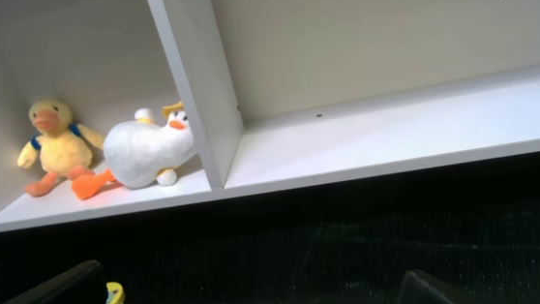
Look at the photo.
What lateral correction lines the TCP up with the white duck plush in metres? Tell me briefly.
Something like 0.122m to the left.
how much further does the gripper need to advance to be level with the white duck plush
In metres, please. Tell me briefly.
Something like 0.236m.
